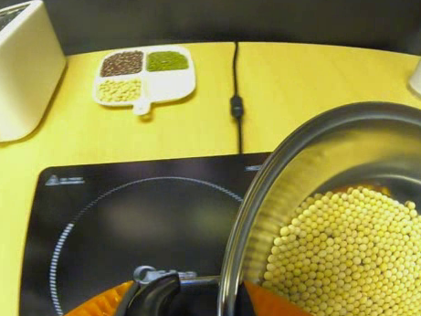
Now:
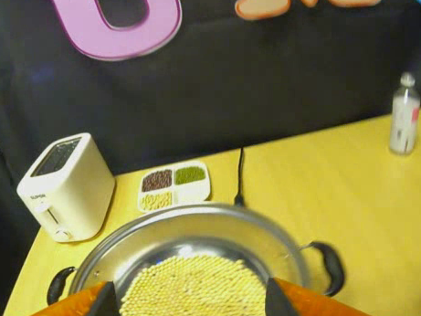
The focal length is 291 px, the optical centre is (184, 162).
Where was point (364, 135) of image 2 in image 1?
[382, 65]
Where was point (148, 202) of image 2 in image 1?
[107, 90]
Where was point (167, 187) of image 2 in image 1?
[135, 73]
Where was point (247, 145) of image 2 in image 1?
[244, 40]
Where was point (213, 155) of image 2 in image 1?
[200, 43]
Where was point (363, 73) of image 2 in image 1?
[395, 3]
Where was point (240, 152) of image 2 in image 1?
[235, 46]
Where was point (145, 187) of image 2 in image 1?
[105, 71]
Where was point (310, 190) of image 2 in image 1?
[321, 112]
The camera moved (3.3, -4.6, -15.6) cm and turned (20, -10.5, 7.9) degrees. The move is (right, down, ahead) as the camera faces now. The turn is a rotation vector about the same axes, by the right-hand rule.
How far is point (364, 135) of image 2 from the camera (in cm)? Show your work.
Match in image 1: (382, 65)
Lens distortion: too large to triangulate
Depth ≈ 63.4 cm
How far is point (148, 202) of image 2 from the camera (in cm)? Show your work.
Match in image 1: (107, 90)
Lens distortion: too large to triangulate
Depth ≈ 61.6 cm
